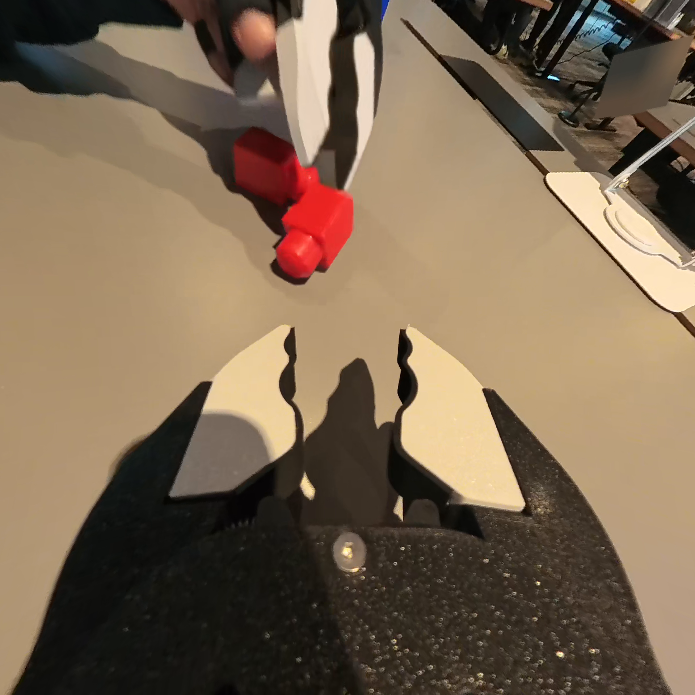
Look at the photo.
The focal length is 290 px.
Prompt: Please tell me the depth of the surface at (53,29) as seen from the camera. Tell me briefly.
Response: Maybe 8.0 inches.

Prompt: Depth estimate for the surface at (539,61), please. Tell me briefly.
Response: 139.9 inches from the camera.

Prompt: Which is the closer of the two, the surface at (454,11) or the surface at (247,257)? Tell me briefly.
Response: the surface at (247,257)

